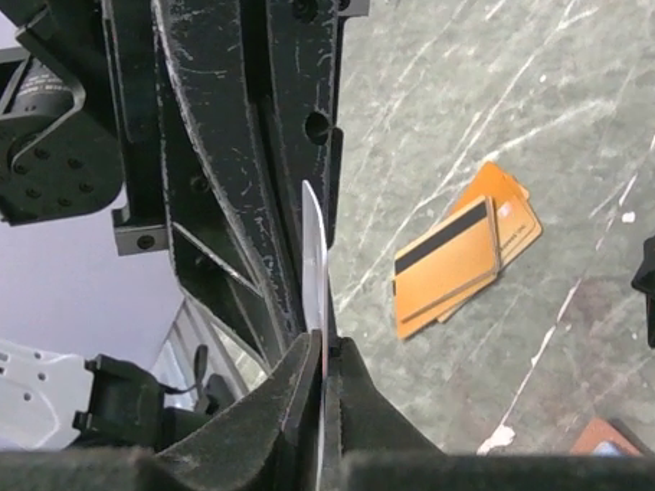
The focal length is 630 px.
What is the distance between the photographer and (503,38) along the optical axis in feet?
1.446

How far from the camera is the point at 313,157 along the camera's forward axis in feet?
0.583

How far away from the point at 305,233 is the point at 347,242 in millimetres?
352

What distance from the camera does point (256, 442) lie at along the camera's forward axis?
0.083m

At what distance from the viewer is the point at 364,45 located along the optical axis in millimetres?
633

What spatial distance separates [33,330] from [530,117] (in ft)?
2.049

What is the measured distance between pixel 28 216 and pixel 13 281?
0.483 metres

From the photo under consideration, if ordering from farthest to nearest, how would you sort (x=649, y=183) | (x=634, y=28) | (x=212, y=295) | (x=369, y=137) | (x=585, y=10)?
(x=369, y=137), (x=585, y=10), (x=634, y=28), (x=649, y=183), (x=212, y=295)

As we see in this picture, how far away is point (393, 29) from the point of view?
591 millimetres

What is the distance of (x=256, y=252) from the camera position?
0.553 feet

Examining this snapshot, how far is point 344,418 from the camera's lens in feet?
0.300

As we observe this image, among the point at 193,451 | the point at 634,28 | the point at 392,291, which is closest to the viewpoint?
the point at 193,451

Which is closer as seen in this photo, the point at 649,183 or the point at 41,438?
the point at 649,183

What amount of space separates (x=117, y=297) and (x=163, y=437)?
0.318m

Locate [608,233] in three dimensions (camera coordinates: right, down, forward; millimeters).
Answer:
(140, -6, 307)

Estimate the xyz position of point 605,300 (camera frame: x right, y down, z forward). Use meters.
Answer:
(0.134, 0.026, 0.294)

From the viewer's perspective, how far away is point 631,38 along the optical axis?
0.341 metres

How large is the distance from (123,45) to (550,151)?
0.861ft

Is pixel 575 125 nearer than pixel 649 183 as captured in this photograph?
No

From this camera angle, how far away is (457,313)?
0.378 metres

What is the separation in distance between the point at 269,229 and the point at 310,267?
1.5 centimetres

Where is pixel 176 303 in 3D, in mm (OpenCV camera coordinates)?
(-195, 75, 813)

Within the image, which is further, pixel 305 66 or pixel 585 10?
pixel 585 10
